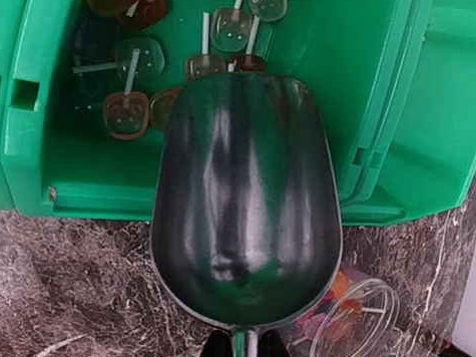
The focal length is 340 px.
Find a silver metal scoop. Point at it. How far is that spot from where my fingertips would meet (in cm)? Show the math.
Where the fingertips would meet: at (243, 344), depth ≈ 9.4 cm
Silver metal scoop: at (248, 235), depth ≈ 8.6 cm
Ahead = object depth - fingertip depth = 8.6 - 9.4 = -0.8 cm
Right of the fingertips ≈ 0.1 cm
Down from the fingertips ≈ -3.6 cm
Distance = √(ahead² + right² + down²) = √((-0.8)² + 0.1² + (-3.6)²) = 3.7 cm
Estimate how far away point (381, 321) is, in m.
0.255
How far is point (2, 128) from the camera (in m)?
0.068
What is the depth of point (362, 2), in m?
0.122
